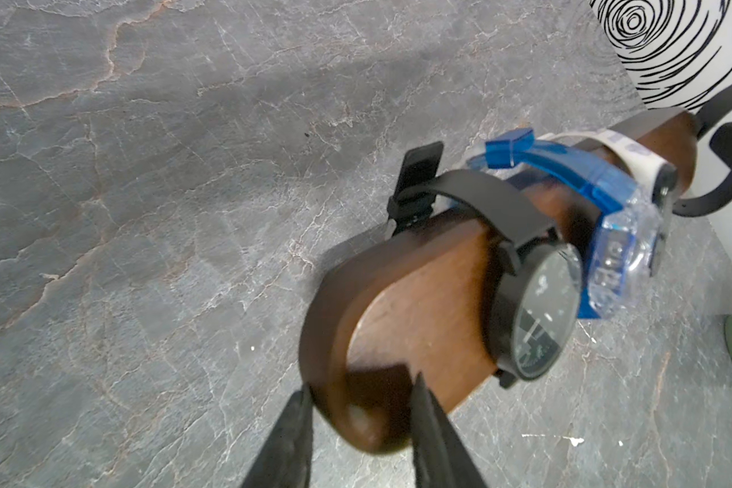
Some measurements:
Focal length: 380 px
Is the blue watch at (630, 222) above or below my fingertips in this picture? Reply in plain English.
The blue watch at (630, 222) appears above the fingertips in the picture.
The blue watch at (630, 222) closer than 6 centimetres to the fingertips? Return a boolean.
false
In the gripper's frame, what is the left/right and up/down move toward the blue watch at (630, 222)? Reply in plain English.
Aligning the claw with the blue watch at (630, 222) in the gripper frame takes 3.4 inches to the right and 0.9 inches up.
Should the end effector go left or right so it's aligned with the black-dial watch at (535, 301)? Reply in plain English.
Aligning the TCP with the black-dial watch at (535, 301) requires a shift to the right.
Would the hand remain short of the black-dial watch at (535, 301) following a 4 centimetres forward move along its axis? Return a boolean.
false
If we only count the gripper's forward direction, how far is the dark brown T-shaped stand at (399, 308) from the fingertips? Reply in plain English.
The approach depth from the fingertips to the dark brown T-shaped stand at (399, 308) is about 0.3 inches.
